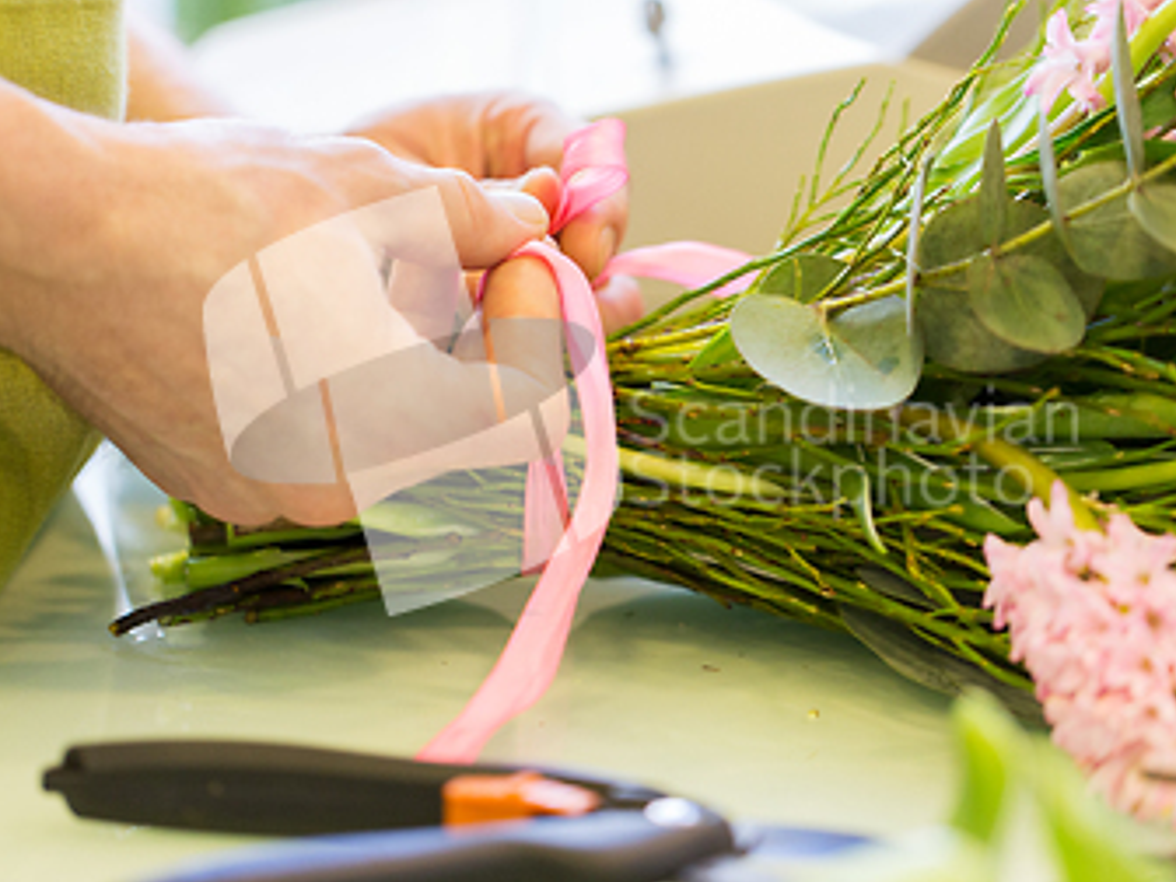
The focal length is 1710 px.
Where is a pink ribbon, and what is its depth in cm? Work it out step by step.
Pixel: (600, 449)
Endpoints: (474, 757), (621, 127)
Apparent size = √((621 - 474)² + (757 - 127)²) = 647 px
Actual size ≈ 18.3 cm
Depth = focal length × actual size / apparent size = 1710 × 18.3 / 647 = 48.4 cm
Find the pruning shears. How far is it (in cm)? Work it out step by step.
Pixel: (404, 834)
Endpoints: (47, 785), (866, 841)
Apparent size = √((866 - 47)² + (841 - 785)²) = 821 px
Actual size ≈ 18.4 cm
Depth = focal length × actual size / apparent size = 1710 × 18.4 / 821 = 38.3 cm
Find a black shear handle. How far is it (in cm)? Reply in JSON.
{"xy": [425, 876], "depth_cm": 36.8}
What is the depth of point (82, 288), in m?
0.45
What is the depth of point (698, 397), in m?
0.52
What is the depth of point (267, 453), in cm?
47.7
